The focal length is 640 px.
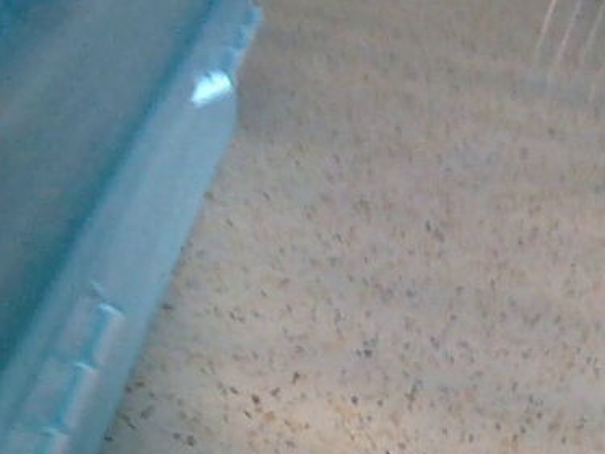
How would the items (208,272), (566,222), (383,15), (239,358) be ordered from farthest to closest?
1. (383,15)
2. (566,222)
3. (208,272)
4. (239,358)

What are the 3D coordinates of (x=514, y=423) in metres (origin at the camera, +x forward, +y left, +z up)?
(0.205, -0.072, -0.067)

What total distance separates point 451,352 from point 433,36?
9.17 inches

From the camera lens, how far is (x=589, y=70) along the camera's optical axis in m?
0.38

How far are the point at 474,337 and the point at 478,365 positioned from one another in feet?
0.04

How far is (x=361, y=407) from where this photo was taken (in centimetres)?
20.8

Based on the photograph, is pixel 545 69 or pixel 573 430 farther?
pixel 545 69

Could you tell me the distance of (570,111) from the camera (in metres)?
0.34

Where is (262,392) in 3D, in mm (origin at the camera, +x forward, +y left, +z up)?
(212, 13, -56)

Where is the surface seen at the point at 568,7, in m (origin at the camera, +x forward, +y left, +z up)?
(0.433, -0.183, 0.151)

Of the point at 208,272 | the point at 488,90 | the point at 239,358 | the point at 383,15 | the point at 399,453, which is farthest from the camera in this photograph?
the point at 383,15

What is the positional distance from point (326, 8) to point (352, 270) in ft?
0.71

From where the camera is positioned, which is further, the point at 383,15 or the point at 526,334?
the point at 383,15

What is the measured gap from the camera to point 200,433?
0.661 feet

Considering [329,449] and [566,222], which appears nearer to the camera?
[329,449]

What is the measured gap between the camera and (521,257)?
26.1 cm

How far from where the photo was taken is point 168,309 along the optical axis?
23.6 cm

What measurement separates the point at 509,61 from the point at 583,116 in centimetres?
6.0

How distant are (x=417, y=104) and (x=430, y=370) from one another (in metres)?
0.17

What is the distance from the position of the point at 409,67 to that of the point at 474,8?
0.10 metres

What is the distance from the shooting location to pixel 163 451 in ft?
0.65

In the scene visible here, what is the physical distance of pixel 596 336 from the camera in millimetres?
233

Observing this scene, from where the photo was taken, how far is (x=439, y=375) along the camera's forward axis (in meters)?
0.22
